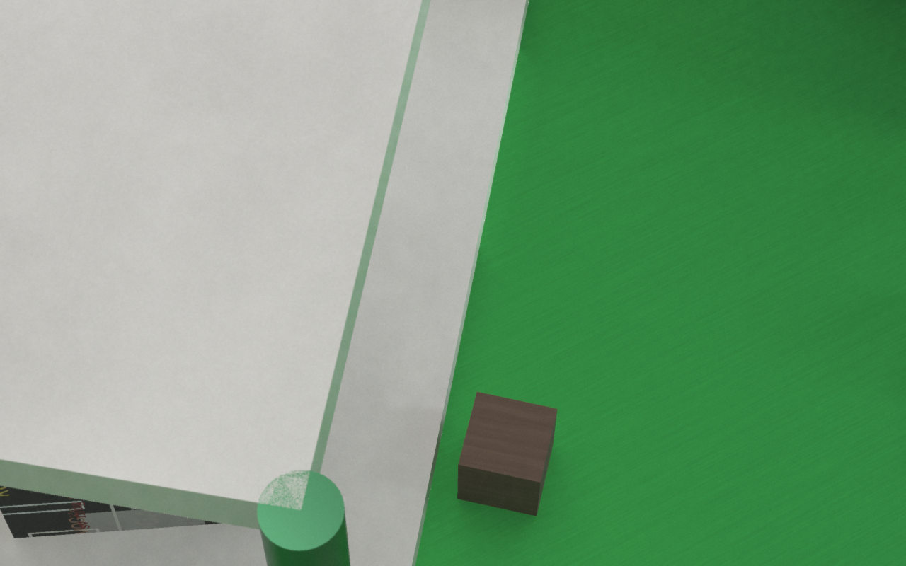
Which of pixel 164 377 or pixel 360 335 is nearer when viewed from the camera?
pixel 164 377

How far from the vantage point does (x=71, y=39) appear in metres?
0.41

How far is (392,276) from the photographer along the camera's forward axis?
2.255 feet

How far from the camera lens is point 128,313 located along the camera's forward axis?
1.247ft

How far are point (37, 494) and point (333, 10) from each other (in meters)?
0.25

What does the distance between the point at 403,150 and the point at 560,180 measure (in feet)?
0.20

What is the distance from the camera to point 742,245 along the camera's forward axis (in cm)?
71.0

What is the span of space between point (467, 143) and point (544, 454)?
0.453 ft

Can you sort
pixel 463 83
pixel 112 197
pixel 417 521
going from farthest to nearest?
pixel 463 83, pixel 417 521, pixel 112 197

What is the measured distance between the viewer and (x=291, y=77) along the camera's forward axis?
410 mm

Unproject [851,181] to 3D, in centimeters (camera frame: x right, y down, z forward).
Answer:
(15.1, -3.8, 72.5)

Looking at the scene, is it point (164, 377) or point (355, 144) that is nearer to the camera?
point (164, 377)

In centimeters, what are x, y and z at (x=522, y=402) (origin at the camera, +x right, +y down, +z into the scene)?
(2.3, 4.0, 64.6)

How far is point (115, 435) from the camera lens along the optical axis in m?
0.37

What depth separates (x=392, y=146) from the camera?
0.41 m

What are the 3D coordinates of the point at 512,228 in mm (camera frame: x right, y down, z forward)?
(22, -20, 714)

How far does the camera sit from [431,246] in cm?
69.4

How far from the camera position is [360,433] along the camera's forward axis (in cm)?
65.6

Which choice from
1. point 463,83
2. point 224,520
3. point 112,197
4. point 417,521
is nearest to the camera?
point 224,520

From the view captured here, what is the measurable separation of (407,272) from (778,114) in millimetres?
164

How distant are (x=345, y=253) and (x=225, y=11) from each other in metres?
0.07

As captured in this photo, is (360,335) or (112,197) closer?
(112,197)

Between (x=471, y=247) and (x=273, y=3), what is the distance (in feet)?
0.93
